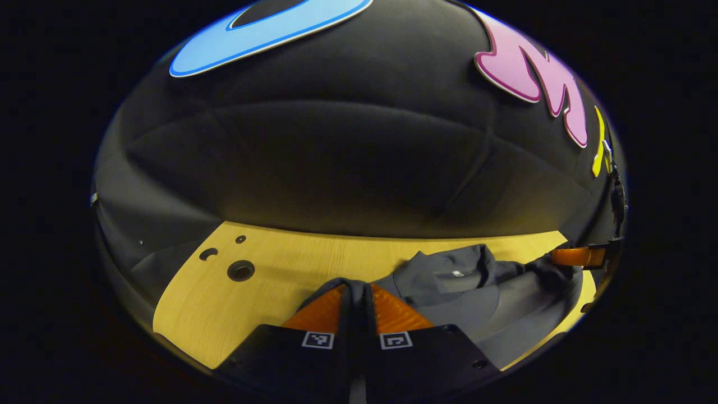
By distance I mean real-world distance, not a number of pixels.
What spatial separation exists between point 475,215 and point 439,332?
0.27m

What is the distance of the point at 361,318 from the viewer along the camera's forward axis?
0.09 metres

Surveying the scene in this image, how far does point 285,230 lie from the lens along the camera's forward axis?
1.117 feet

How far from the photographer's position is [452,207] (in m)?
0.26

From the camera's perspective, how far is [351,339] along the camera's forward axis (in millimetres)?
66

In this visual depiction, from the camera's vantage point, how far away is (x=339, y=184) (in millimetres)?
227

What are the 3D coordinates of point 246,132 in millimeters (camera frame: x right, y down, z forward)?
(-132, -99, 163)

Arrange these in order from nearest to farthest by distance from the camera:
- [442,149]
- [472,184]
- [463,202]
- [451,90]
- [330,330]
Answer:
[330,330] < [451,90] < [442,149] < [472,184] < [463,202]

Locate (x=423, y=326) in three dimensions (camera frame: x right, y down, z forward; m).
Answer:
(0.036, 0.076, 0.075)

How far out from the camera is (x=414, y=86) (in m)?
0.13

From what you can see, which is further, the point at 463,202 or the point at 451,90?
the point at 463,202

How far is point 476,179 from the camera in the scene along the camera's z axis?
21.1cm

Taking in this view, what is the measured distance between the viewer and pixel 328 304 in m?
0.10

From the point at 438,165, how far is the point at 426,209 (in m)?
0.08

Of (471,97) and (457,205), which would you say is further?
(457,205)

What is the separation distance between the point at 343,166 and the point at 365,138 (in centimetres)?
4.7

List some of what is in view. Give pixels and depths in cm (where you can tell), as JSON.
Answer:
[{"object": "garment", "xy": [483, 291]}, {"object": "table", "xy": [269, 291], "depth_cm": 21.3}]

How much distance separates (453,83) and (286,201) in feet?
0.90
